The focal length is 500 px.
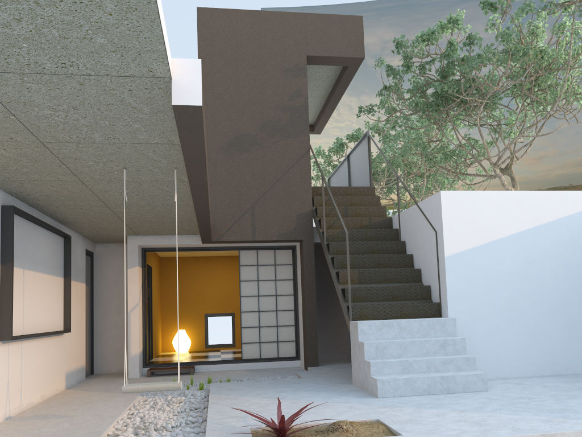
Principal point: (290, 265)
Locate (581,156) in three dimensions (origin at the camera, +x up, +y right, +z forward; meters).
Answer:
(3.94, 10.44, 18.05)

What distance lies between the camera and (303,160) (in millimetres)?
8017

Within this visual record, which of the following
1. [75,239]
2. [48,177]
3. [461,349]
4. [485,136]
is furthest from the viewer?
[485,136]

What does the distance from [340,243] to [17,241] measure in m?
3.94

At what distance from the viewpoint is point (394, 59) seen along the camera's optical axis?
20624 mm

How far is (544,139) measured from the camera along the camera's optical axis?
61.2 feet

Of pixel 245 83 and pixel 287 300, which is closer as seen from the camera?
pixel 245 83

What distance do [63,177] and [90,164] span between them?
501mm

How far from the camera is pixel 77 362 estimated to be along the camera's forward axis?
724 centimetres

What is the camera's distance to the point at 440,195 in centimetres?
601

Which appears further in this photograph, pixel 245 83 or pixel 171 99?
pixel 245 83

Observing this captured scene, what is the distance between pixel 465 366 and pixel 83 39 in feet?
15.1

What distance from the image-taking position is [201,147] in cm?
333

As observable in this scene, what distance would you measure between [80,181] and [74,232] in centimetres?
296

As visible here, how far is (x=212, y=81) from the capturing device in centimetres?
792

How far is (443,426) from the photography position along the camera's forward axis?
3.67m

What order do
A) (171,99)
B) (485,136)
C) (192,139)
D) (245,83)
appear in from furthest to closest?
(485,136)
(245,83)
(192,139)
(171,99)

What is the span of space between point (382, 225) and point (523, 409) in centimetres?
394

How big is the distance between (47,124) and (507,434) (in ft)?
12.0

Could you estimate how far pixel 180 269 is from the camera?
11.0m

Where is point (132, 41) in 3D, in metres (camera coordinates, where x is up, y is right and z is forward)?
(1.02, -0.72, 2.28)

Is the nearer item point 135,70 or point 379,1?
point 135,70

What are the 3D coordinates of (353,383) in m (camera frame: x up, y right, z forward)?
(-1.35, 0.72, 5.77)
